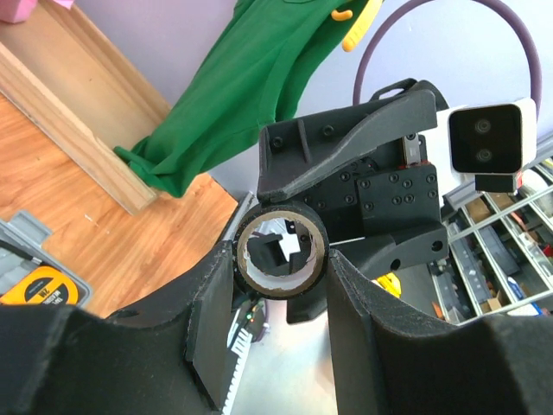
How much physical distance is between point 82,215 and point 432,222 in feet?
1.469

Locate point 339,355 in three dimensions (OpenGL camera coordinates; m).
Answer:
(0.018, -0.046, -0.106)

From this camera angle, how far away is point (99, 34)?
0.635 meters

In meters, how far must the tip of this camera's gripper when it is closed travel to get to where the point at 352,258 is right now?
0.053

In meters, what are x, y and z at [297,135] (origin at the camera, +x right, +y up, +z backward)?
(0.009, 0.043, -0.191)

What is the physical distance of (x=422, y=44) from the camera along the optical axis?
0.609 m

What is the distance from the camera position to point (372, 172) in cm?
21.4

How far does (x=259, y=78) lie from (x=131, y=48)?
1.345 feet

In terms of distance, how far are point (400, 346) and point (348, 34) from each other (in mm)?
347

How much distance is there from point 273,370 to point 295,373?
0.055 meters

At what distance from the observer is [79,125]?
0.476 meters

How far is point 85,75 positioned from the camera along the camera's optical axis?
0.609 m

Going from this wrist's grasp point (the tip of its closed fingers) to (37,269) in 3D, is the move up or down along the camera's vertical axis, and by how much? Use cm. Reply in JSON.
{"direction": "down", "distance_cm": 4.5}

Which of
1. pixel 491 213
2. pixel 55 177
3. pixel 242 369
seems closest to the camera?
pixel 55 177

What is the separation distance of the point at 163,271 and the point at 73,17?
51.7 centimetres

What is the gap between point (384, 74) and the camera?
644mm

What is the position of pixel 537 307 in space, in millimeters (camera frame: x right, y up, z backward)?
(2560, -967, -3331)

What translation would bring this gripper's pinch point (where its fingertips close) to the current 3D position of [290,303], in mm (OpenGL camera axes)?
(5, -25, -8)

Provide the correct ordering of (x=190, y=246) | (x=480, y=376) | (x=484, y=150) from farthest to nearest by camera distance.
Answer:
(x=190, y=246)
(x=484, y=150)
(x=480, y=376)

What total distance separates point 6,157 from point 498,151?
0.536 meters

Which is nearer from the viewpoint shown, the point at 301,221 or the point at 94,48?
the point at 301,221

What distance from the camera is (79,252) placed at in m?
0.432

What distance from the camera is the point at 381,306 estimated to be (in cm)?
8.1

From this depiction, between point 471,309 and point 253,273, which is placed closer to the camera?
point 253,273

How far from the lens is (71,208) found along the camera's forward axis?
1.499 feet

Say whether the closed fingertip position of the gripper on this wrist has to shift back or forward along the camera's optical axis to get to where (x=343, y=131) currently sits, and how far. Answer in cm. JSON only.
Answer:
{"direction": "forward", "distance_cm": 4.3}

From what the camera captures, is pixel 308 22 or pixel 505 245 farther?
pixel 505 245
